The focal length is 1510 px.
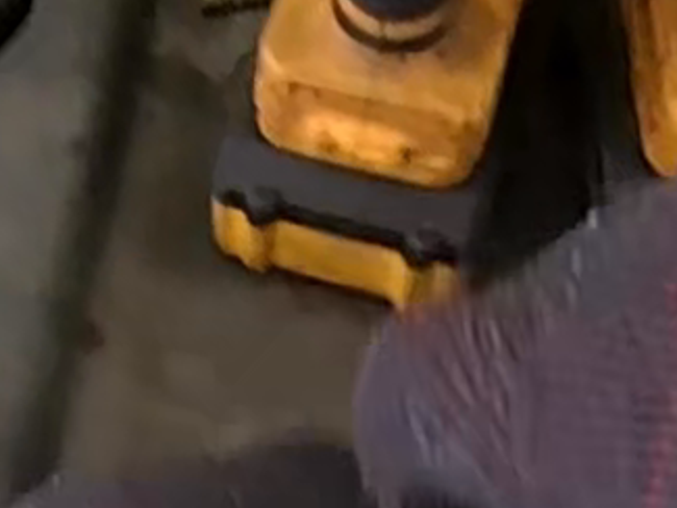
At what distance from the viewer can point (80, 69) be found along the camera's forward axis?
0.46m

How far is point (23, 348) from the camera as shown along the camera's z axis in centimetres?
41.4

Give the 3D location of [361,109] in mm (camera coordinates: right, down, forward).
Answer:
(5, -37, 397)

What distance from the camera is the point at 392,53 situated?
38.7 cm

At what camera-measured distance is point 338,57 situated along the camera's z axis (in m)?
0.39

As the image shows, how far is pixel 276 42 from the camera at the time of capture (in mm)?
396

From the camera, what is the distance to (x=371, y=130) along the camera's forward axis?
1.317 feet

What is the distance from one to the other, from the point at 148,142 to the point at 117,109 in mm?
16

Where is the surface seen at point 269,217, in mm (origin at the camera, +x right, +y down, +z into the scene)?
(-20, -10, 430)

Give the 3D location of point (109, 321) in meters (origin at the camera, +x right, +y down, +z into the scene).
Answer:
(-0.069, 0.020, 0.450)

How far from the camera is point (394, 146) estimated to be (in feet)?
1.33

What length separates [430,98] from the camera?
0.39m

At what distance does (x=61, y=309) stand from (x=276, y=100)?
0.09m

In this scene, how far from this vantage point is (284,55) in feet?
1.30
